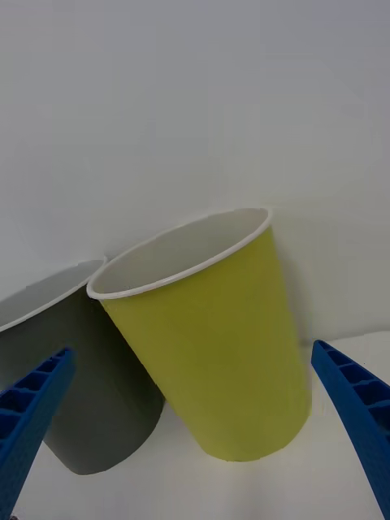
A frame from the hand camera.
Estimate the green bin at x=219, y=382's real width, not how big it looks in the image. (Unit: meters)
It's about 0.166 meters across.
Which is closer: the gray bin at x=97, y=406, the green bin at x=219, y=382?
I'd say the green bin.
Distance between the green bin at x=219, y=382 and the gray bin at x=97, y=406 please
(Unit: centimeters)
Straight line: 16.8 centimeters.
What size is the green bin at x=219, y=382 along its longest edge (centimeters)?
Maybe 28.2 centimeters.
